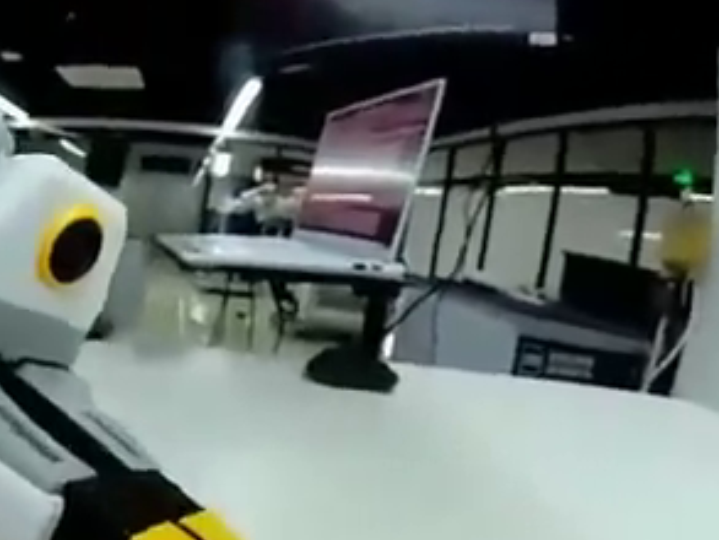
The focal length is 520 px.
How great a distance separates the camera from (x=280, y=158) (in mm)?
5567

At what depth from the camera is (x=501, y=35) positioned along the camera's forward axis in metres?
0.561

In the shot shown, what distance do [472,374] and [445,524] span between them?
0.465 m

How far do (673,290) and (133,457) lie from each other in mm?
2828

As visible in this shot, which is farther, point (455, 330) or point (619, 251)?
point (619, 251)

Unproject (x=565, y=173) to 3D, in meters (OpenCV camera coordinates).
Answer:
(1.839, -0.956, 4.377)

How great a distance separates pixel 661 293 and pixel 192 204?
14.492ft

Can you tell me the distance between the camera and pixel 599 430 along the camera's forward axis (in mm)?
579

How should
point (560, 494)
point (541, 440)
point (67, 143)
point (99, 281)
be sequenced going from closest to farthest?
1. point (99, 281)
2. point (560, 494)
3. point (541, 440)
4. point (67, 143)

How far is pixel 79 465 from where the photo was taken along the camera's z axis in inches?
4.25

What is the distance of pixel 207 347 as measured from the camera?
613mm

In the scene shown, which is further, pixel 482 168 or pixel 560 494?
pixel 482 168

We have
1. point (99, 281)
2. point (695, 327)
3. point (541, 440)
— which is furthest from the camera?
point (695, 327)

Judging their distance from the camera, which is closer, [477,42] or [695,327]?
[477,42]

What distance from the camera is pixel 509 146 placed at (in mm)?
5056

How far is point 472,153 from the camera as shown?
217.87 inches

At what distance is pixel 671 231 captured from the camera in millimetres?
2350

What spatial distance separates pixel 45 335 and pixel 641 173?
14.038 feet

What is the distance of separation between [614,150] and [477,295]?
2292mm

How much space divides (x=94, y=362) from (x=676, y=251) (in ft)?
8.627

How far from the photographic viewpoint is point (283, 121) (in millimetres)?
5527

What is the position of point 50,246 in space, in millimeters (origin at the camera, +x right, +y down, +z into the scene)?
(-99, -13, 148)

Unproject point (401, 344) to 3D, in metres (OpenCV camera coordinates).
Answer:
(0.248, 0.437, 3.032)
